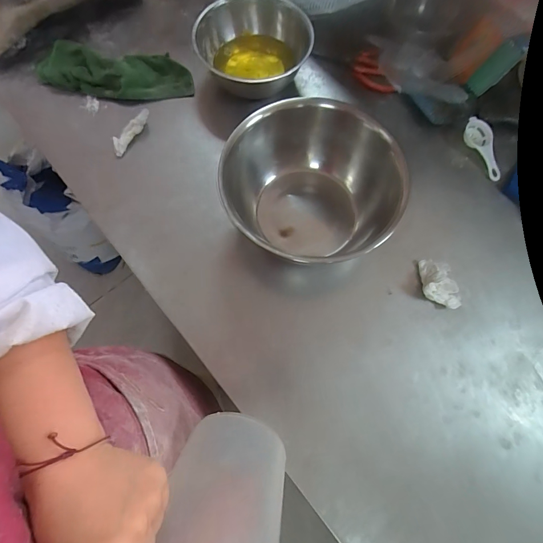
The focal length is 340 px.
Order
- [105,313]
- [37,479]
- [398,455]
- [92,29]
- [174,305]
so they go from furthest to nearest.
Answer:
[105,313] > [92,29] > [174,305] > [398,455] > [37,479]

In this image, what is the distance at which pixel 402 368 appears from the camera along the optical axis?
0.47 m

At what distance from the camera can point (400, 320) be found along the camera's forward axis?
48.4 centimetres

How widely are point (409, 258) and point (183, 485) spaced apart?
1.335 feet

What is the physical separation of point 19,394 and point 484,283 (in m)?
0.56

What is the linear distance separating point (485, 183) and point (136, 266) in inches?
22.29

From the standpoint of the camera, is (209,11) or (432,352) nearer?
(432,352)

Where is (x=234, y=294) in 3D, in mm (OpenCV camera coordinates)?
(-58, 36, 525)

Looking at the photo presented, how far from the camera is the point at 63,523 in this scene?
20.8 cm

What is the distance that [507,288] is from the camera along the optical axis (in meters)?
0.49

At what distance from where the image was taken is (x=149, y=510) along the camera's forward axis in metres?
0.22

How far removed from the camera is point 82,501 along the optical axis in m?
0.22

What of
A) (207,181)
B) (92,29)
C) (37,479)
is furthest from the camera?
(92,29)

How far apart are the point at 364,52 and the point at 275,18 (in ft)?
0.51

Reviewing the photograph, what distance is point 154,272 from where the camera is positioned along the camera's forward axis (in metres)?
0.52

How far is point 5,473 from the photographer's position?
0.659 feet

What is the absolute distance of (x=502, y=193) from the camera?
53.0 cm

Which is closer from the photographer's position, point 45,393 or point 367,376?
point 45,393

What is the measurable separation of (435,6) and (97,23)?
0.62 metres

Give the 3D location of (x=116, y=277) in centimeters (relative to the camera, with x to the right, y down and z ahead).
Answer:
(-57.7, 2.2, 124.6)

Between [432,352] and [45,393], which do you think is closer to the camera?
[45,393]

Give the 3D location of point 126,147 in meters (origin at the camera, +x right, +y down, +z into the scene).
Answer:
(-0.247, -0.211, 0.571)

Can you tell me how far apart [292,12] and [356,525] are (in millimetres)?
726
